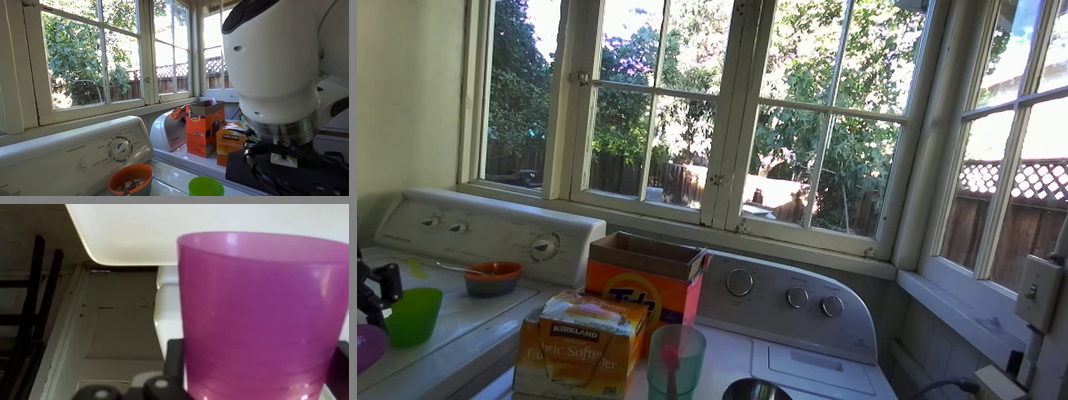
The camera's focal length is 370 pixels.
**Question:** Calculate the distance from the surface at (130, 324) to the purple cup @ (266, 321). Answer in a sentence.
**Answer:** It comes to 140.3 cm.

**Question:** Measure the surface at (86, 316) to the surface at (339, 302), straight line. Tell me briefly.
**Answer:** Just about 146.3 cm.

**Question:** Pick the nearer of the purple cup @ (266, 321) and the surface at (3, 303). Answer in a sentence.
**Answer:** The nearer one is the purple cup @ (266, 321).

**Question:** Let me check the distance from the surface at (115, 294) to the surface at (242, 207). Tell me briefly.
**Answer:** Roughly 140.2 cm in a straight line.

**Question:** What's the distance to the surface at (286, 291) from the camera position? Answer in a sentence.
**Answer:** The depth is 11.6 cm.

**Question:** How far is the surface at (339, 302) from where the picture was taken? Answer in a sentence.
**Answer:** That's 12.5 cm.

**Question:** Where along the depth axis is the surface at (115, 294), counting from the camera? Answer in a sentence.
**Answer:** The depth is 159.3 cm.

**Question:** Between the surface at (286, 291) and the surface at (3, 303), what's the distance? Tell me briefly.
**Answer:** ~156.1 cm

